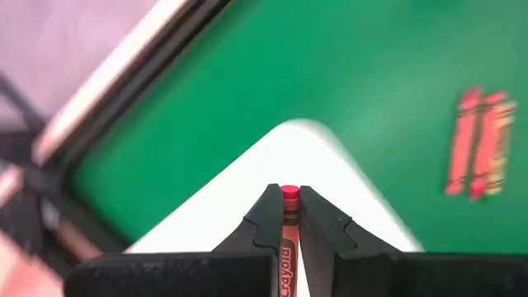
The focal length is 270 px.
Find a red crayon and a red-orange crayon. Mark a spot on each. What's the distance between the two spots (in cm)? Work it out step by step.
Red crayon: pixel (488, 143), depth ≈ 22.4 cm
Red-orange crayon: pixel (468, 104), depth ≈ 22.3 cm
Offset in the image plane ≈ 3.8 cm
Depth offset = 22.4 - 22.3 = 0.1 cm
Straight-line distance = √(offset in the image plane² + depth offset²) = √(3.8² + 0.1²) = 3.8 cm
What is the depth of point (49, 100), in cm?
26.9
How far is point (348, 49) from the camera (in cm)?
22.2
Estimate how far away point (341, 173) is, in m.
0.24
